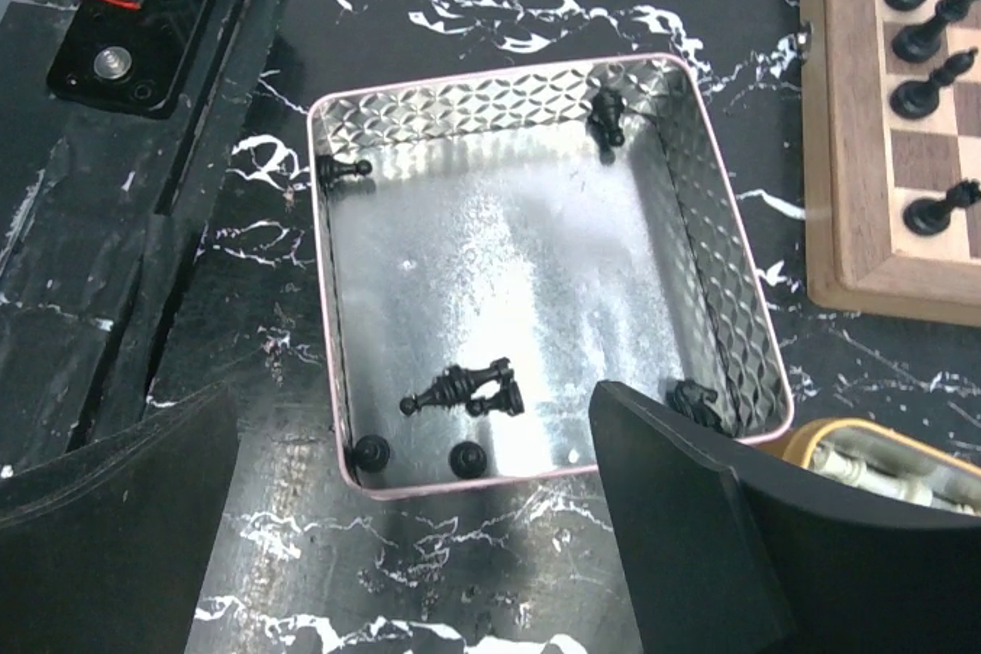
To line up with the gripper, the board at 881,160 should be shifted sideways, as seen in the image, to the left.
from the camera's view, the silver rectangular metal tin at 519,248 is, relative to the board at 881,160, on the left.
